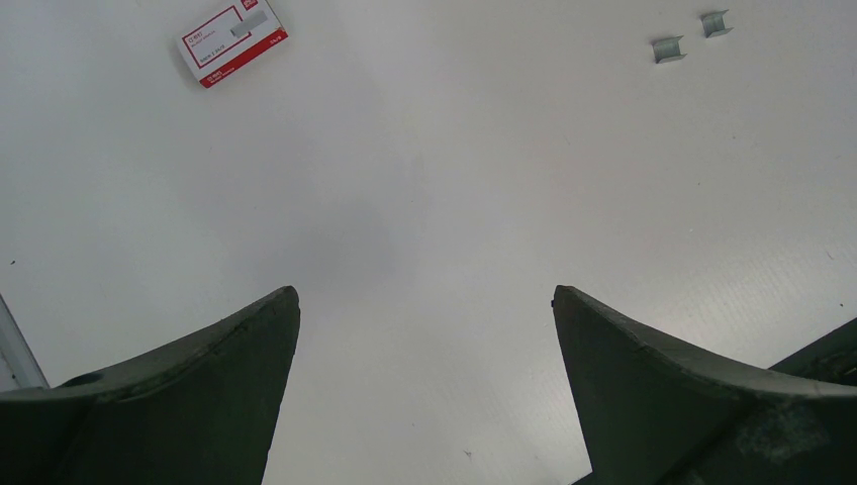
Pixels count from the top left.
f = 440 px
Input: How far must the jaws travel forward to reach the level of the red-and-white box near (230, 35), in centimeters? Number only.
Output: 21.5
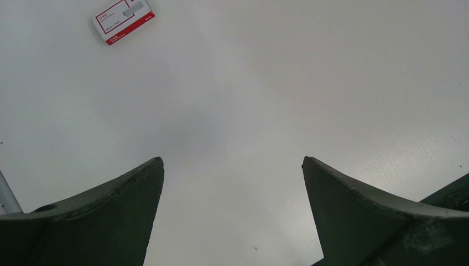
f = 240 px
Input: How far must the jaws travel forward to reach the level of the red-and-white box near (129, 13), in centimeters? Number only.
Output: 21.4
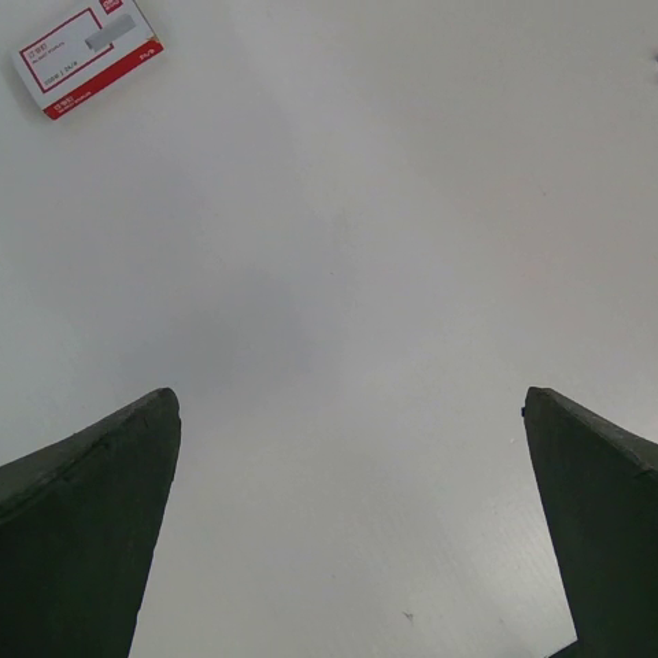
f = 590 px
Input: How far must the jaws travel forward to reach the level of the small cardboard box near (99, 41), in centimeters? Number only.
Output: 21.8
